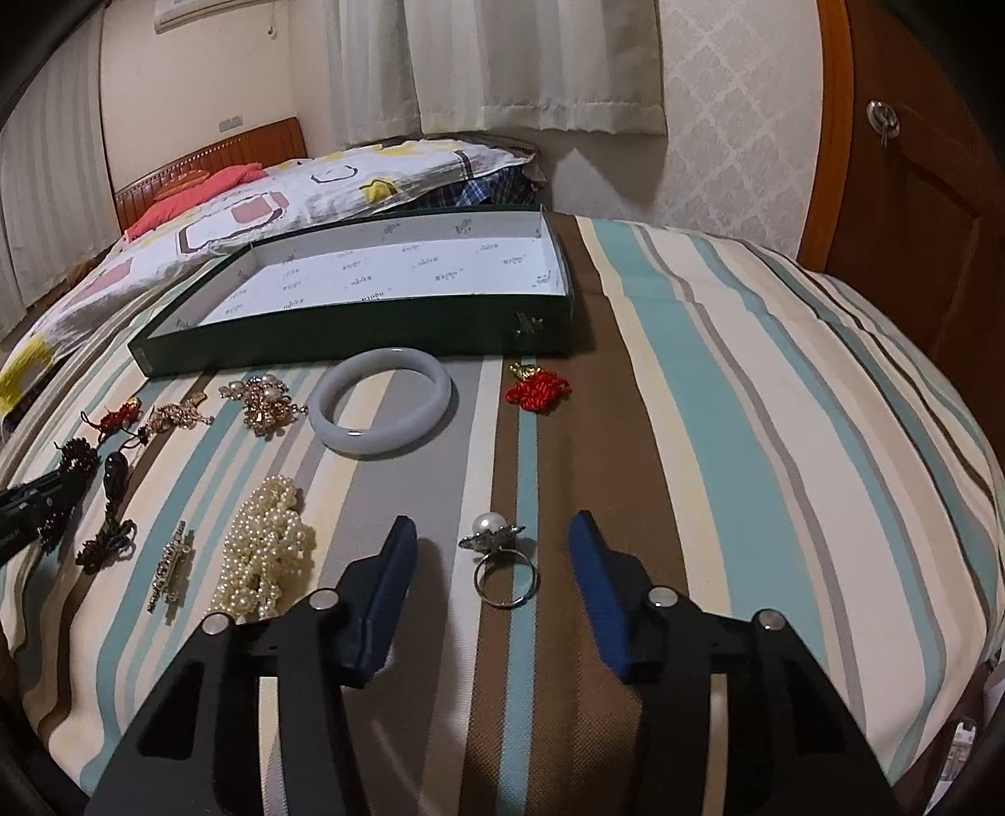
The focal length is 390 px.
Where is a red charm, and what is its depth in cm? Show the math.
Location: (539, 389)
Opposite edges: (513, 385), (567, 395)
Size in the image = √((567 − 513)² + (395 − 385)²) = 55 px
Actual size ≈ 2.5 cm
Depth = focal length × actual size ÷ size in the image = 390 × 2.5 ÷ 55 = 17.7 cm
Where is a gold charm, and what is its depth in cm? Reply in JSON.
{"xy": [270, 409], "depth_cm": 17.2}
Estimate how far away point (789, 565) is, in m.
0.106
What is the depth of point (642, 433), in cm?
15.8
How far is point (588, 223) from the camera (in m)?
0.360
